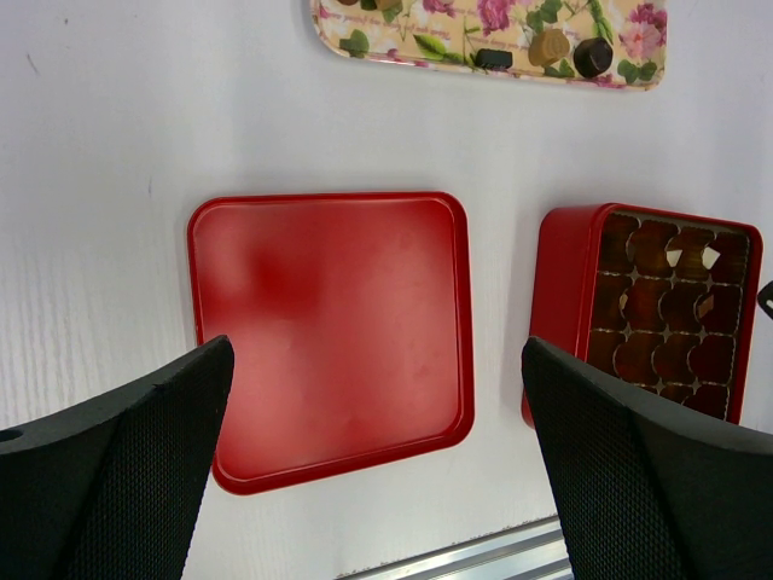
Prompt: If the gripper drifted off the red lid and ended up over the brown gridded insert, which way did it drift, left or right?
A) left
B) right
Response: B)

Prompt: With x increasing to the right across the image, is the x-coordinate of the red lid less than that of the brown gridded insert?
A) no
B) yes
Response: B)

